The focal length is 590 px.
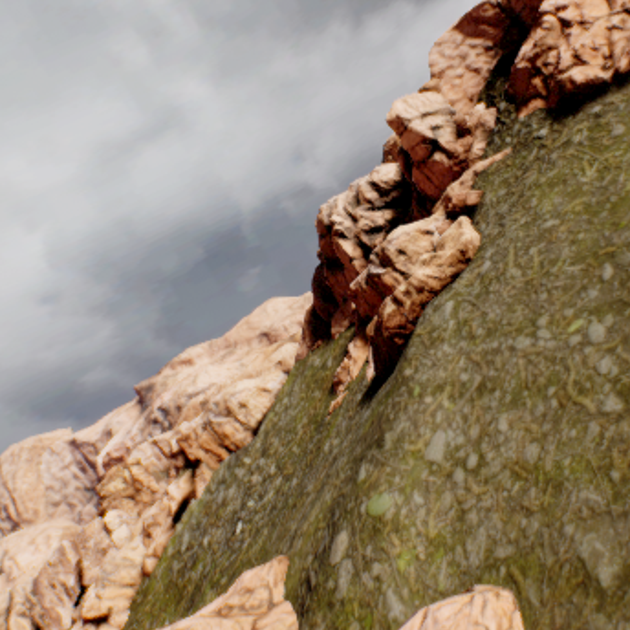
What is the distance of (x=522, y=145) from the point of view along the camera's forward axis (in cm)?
3831

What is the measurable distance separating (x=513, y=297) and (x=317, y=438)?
76.8ft

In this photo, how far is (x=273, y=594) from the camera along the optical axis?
3230 cm

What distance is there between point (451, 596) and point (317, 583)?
25.3 ft

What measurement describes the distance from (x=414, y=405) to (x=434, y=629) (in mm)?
11542

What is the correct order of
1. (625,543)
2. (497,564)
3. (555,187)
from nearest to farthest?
(625,543) → (497,564) → (555,187)

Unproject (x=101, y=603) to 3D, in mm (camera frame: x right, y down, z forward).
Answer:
(-20112, 27147, 63900)

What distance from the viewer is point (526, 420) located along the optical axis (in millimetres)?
24321

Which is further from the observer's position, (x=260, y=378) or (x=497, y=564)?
(x=260, y=378)

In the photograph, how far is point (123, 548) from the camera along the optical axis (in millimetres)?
68371

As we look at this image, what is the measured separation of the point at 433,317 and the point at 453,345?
3399 millimetres

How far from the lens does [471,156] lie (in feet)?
144

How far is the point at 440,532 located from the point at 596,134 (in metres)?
23.6

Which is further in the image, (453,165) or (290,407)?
(290,407)

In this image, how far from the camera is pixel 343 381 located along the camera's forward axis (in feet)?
166

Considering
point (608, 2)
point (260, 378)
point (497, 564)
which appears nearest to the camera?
point (497, 564)

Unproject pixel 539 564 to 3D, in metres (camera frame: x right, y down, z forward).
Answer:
(7.53, 8.12, 20.10)

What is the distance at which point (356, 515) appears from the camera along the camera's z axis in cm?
2872

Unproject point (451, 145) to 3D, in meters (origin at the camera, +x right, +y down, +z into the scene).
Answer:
(11.53, -14.35, 46.84)

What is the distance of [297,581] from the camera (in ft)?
102

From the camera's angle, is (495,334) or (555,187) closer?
(495,334)

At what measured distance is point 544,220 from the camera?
31.2 m

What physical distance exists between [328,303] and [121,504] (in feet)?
116
